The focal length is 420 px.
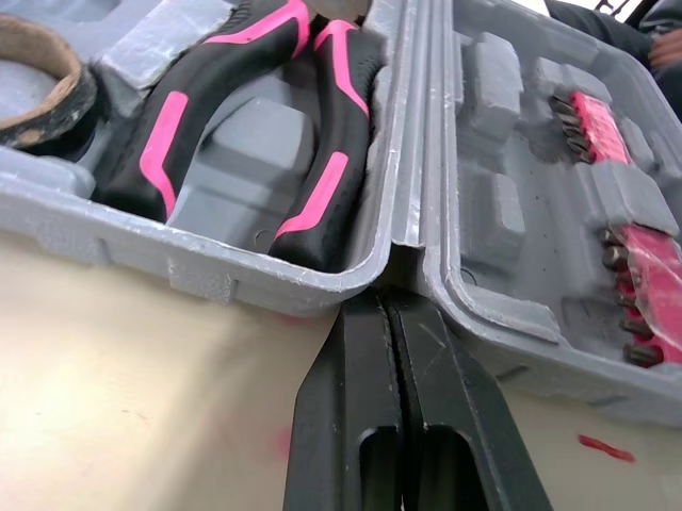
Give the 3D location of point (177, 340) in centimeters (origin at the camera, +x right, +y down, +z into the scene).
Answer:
(-3.4, 1.6, 8.4)

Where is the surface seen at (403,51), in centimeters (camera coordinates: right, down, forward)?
(2.0, -7.0, 13.9)

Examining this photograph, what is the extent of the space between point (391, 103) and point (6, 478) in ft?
0.388

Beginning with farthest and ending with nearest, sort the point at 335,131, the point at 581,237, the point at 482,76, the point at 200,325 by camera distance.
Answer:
the point at 482,76
the point at 581,237
the point at 335,131
the point at 200,325

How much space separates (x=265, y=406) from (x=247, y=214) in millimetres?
46

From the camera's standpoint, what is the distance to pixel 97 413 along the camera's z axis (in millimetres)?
73

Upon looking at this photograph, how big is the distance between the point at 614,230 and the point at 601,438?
0.204ft

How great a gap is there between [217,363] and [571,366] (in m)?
0.073

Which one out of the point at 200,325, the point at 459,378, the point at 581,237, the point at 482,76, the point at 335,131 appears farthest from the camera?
the point at 482,76

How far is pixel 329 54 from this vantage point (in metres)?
0.126

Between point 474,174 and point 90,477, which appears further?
point 474,174

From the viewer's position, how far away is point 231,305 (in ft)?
0.300

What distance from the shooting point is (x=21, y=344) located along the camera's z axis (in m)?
0.074

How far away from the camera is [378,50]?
0.460 ft

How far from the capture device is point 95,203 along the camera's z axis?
0.241 feet

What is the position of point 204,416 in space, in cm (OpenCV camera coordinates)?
(-2.6, 3.0, 7.8)

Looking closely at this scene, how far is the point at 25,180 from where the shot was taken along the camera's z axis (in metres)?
0.075

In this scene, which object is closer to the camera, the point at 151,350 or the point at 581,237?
the point at 151,350

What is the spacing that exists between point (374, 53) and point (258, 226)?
76mm

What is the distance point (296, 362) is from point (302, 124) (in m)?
0.065

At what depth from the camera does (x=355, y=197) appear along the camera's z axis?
0.101 metres

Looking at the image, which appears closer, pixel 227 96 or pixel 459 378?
pixel 459 378

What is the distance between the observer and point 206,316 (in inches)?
3.46
